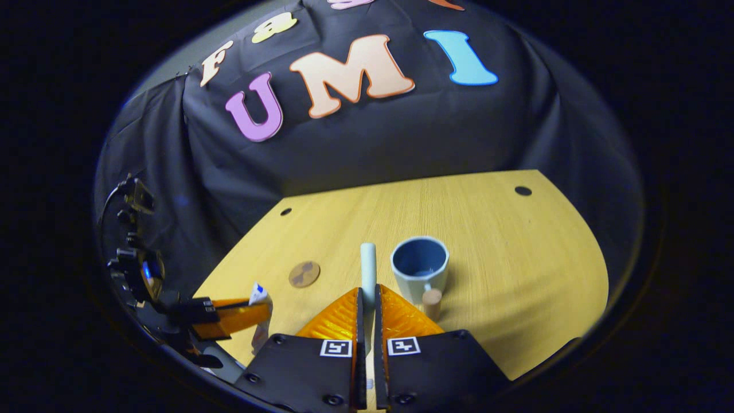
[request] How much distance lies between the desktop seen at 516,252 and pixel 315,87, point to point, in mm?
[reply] Best guess: 759 mm.
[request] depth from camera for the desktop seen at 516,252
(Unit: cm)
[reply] The camera is 26.6 cm from the desktop seen at 516,252.
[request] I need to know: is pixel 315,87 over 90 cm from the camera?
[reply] no
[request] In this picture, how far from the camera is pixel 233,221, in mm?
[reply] 785 mm from the camera.
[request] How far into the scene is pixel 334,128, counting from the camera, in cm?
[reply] Maybe 56.6 cm.
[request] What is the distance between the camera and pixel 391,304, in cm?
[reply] That's 10.8 cm.
